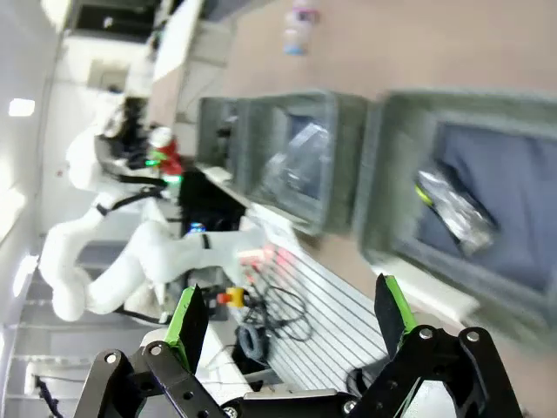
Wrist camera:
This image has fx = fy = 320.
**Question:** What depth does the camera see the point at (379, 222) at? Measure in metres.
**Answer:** Roughly 0.42 metres.

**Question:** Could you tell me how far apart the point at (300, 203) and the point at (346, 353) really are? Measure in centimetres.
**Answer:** ~39 centimetres

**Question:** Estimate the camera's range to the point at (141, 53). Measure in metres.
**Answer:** About 4.86 metres from the camera.

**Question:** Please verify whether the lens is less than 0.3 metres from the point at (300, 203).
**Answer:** no

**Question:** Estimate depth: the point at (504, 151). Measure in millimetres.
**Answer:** Somewhere near 300 millimetres.

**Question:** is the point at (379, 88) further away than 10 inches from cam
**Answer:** yes

